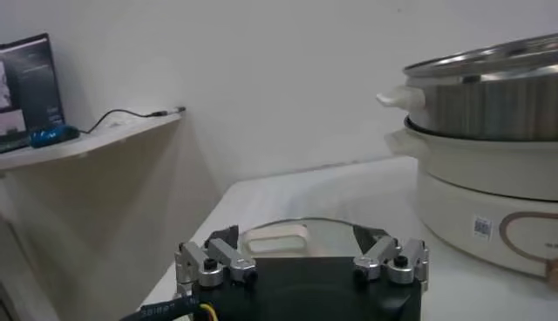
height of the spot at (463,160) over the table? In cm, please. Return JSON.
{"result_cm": 12.1}
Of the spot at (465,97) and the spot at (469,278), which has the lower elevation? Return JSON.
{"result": "spot at (469,278)"}
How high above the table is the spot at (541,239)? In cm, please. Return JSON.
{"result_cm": 5.3}
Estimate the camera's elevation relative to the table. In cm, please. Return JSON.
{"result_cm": 23.9}
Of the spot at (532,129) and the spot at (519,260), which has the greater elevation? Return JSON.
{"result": "spot at (532,129)"}
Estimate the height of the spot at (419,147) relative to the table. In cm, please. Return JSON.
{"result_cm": 12.7}
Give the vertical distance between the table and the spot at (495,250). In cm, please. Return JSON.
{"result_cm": 2.9}
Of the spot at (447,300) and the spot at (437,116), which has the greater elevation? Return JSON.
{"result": "spot at (437,116)"}
